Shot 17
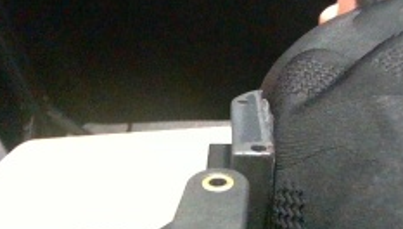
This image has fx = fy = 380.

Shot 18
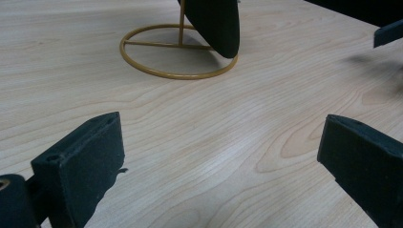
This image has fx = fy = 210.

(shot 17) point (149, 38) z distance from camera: 125 cm.
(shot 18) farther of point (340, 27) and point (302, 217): Point (340, 27).
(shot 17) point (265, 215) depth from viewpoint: 9 cm.
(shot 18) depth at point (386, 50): 38 cm.
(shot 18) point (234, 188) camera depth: 14 cm.
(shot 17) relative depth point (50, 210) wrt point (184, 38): -72 cm.
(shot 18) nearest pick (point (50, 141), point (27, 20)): Point (50, 141).
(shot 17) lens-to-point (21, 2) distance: 131 cm.
